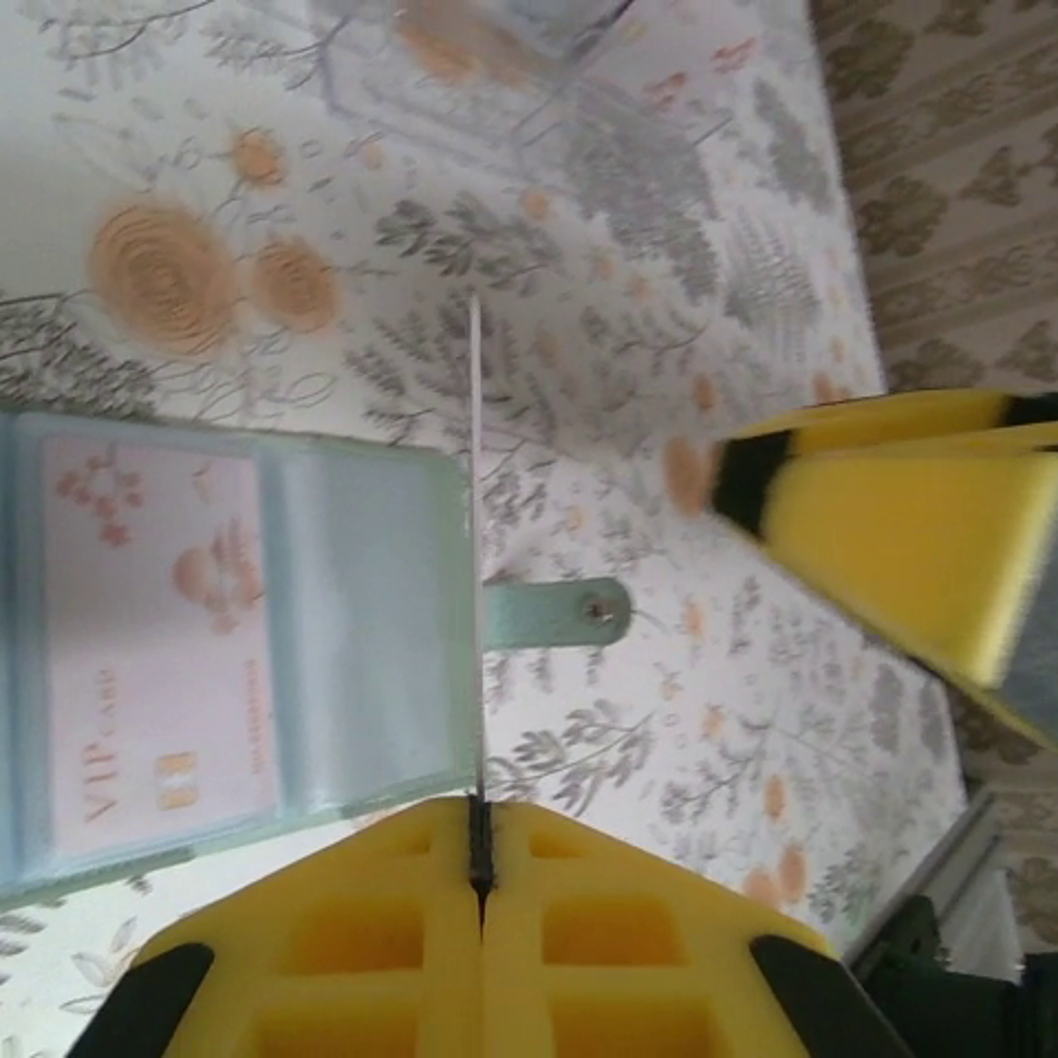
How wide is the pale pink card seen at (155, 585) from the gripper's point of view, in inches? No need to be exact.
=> About 2 inches.
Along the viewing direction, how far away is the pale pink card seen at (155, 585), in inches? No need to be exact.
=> Maybe 8 inches.
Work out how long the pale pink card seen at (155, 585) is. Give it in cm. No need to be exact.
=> close to 9 centimetres
